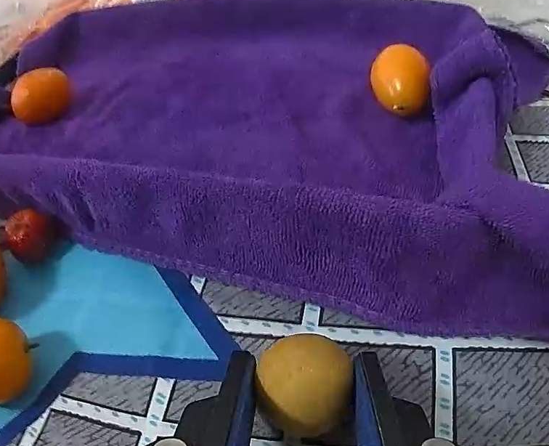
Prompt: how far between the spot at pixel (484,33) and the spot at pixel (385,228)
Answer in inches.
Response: about 4.4 in

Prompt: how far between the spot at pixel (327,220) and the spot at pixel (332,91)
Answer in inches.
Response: about 5.1 in

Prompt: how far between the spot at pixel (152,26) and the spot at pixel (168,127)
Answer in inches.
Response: about 5.6 in

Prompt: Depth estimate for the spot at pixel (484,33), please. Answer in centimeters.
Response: about 16.6 cm

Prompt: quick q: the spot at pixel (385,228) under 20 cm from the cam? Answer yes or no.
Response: yes

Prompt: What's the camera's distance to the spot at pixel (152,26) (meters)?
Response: about 0.318 m

